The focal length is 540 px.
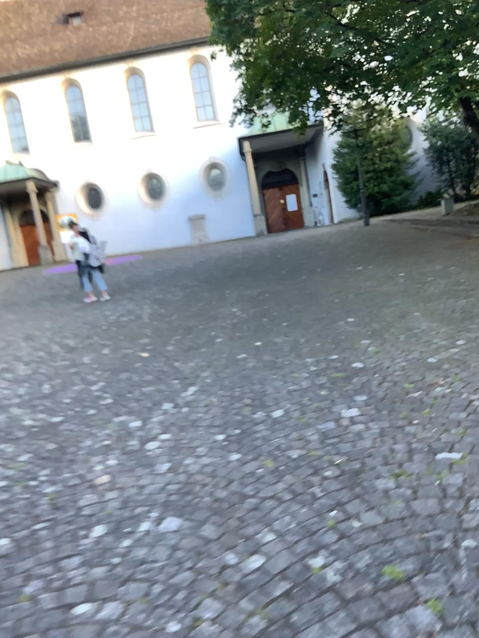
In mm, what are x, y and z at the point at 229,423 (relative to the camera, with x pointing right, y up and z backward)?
(-57, -726, -3484)

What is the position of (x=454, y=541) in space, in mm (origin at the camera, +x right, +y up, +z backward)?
(813, -863, -2020)

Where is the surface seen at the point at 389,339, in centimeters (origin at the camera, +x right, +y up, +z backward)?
(132, -24, -470)

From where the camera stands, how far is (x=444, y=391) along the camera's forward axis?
3369 millimetres

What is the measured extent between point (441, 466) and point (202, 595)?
4.17 feet

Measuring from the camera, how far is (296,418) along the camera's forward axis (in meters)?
3.38

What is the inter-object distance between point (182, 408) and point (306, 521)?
175 cm

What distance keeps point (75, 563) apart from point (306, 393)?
1.97 metres

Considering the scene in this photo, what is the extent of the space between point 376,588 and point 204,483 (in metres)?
1.13

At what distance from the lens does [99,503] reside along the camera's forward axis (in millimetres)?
2734

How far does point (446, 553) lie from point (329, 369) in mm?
2305

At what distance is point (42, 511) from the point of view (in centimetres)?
275

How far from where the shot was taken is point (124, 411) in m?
4.01

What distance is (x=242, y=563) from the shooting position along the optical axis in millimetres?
2096

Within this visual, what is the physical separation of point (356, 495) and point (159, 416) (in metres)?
1.77

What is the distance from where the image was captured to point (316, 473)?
8.77 ft

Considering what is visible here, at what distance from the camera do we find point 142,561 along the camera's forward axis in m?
2.22

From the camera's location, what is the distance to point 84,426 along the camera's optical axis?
3850 millimetres
